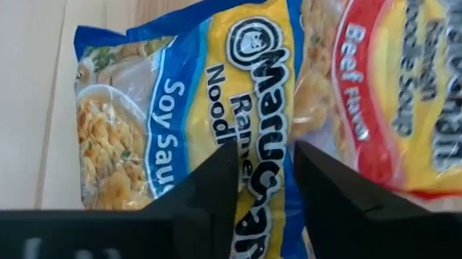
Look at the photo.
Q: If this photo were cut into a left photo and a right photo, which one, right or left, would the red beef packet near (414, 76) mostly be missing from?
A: Left
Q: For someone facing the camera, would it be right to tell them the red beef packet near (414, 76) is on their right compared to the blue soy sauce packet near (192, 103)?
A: No
